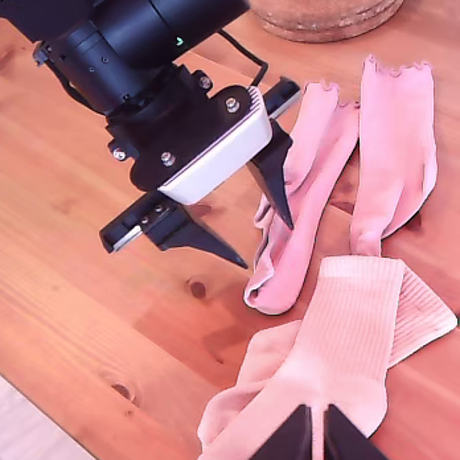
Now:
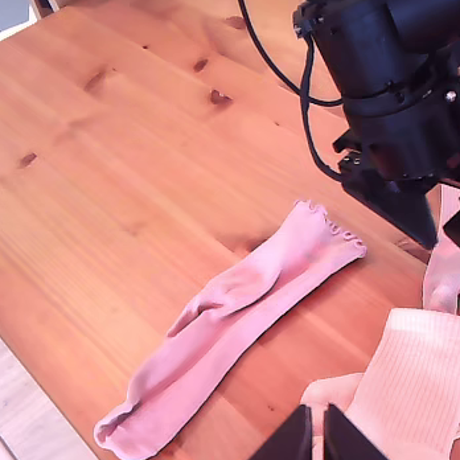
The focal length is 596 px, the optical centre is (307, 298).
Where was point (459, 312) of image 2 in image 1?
[383, 254]
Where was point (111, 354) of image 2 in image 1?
[59, 330]
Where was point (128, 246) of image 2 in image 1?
[62, 224]
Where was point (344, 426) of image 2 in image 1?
on the gripper
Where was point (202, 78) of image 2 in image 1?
hidden
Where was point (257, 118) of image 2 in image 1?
hidden
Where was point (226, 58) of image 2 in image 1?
hidden
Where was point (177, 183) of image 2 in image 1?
[103, 157]
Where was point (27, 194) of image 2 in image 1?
out of view
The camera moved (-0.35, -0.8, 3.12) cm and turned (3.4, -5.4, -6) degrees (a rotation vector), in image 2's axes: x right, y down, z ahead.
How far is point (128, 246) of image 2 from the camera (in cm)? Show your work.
Same point in image 1: (62, 224)
Lens distortion: small
Without the rotation = (62, 224) rotated by (-3.4, 5.4, 6) degrees = (133, 240)
Shift in y = 240 − 246 = -6 px, too small to triangulate
Estimated depth ≈ 52.3 cm
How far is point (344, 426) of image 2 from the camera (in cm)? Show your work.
Same point in image 1: it moves with the camera, so can't triangulate
Estimated depth ≈ 11.6 cm
